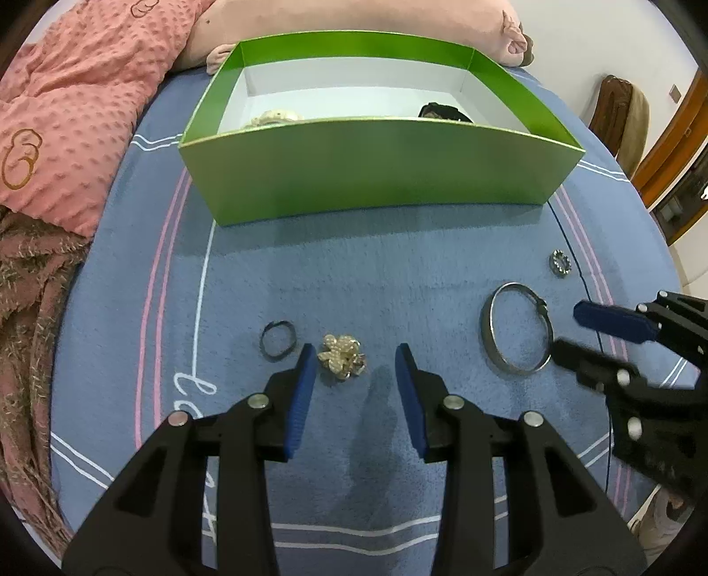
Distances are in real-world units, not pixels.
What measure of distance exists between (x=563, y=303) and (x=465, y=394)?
11.0cm

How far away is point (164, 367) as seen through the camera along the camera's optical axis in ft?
0.41

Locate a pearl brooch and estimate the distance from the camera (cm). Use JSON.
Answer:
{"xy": [340, 354], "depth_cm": 12.9}

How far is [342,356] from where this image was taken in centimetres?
12.9

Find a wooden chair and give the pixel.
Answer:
(620, 115)

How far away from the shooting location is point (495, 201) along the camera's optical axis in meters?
0.19

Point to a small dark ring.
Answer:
(261, 341)

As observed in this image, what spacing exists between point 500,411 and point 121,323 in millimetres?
246

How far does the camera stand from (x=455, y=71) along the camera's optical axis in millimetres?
245

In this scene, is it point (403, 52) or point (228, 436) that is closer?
point (228, 436)

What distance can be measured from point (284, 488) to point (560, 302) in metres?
0.22

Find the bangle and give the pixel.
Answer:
(489, 323)

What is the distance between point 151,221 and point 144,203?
29mm

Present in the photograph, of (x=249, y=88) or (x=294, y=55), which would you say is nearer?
(x=294, y=55)

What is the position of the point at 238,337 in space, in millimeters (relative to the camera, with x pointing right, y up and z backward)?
(-64, -30, -138)

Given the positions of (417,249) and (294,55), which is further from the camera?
(294,55)

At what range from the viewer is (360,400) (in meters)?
0.13

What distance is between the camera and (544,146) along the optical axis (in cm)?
13.3

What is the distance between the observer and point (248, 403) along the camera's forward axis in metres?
0.07

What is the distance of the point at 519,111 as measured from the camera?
19.3 centimetres

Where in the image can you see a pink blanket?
[66,110]

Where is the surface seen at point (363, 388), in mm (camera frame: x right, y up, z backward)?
(5, -54, -132)

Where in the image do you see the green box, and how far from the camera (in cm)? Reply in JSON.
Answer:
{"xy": [380, 168], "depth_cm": 14.5}
